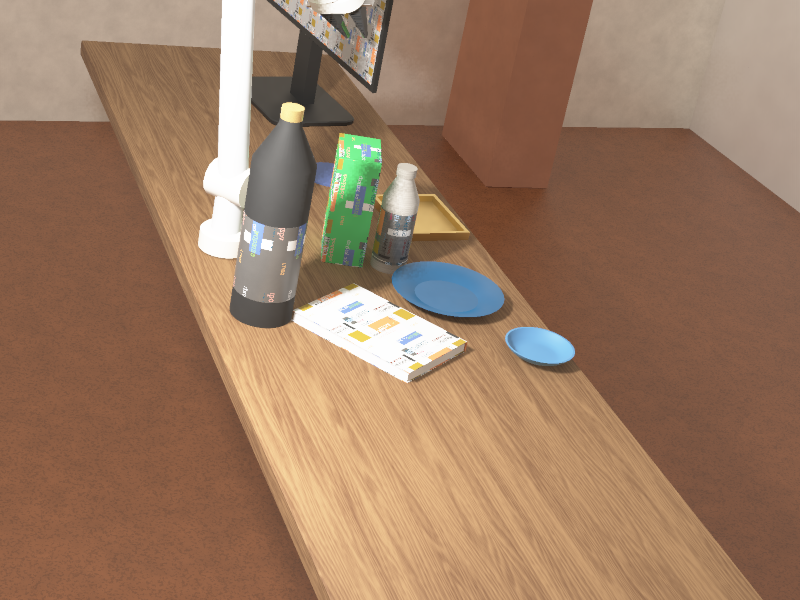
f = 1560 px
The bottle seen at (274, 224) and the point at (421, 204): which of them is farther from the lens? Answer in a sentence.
Between the bottle seen at (274, 224) and the point at (421, 204), the object deeper in the scene is the point at (421, 204).

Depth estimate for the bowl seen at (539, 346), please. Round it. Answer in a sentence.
The z-distance from the camera to the bowl seen at (539, 346) is 7 feet.

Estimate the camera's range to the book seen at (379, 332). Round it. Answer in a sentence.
The book seen at (379, 332) lies at roughly 7 feet from the camera.

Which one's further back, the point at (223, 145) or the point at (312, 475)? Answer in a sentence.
Given the point at (223, 145) and the point at (312, 475), the farther one from the lens is the point at (223, 145).

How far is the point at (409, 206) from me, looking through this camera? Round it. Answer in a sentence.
From the viewpoint of this photo, the point at (409, 206) is 8 feet away.

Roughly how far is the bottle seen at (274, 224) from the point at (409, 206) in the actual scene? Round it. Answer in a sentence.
The distance separating the bottle seen at (274, 224) and the point at (409, 206) is roughly 1 foot.

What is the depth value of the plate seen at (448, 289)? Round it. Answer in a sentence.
In this image, the depth of the plate seen at (448, 289) is roughly 8 feet.

